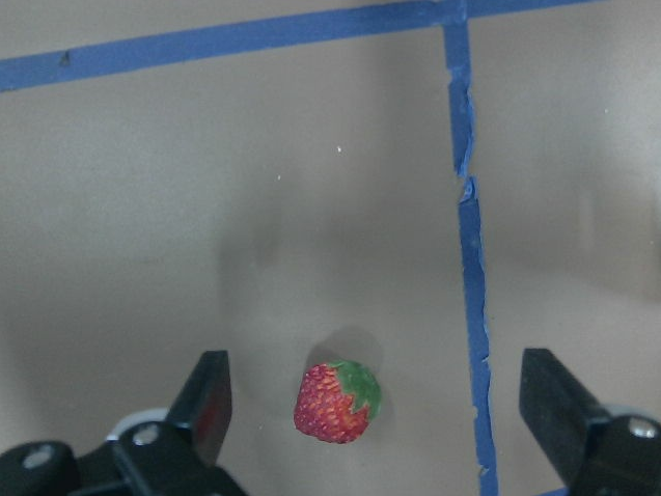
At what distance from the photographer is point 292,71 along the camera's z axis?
0.578ft

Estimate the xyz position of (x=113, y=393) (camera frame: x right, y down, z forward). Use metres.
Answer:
(-0.087, 0.059, 0.197)

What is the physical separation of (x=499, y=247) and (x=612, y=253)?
55 mm

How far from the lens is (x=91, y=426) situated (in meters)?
0.199

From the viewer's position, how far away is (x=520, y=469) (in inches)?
9.38

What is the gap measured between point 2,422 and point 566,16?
0.895 feet

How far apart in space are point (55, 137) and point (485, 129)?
6.27 inches

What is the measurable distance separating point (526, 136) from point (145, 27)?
0.488 feet

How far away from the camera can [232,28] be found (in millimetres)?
170

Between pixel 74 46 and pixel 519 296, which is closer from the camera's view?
pixel 74 46

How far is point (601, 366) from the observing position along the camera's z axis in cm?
23.0

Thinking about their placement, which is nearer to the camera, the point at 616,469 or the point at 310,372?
the point at 616,469

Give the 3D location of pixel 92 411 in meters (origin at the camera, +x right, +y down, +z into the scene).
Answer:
(-0.096, 0.066, 0.198)

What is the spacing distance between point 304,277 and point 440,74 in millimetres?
95

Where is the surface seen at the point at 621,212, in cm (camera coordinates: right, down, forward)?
(12.8, -1.6, 21.1)

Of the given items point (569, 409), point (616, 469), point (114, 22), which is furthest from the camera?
point (114, 22)

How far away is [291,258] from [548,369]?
10.3cm

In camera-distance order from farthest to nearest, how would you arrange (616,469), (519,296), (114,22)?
(519,296) > (114,22) > (616,469)

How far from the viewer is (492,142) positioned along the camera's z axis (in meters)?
0.194

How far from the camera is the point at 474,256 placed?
20.5cm

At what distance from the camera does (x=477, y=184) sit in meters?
0.198

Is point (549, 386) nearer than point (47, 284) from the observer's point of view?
Yes

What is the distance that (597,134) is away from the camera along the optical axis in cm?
20.0
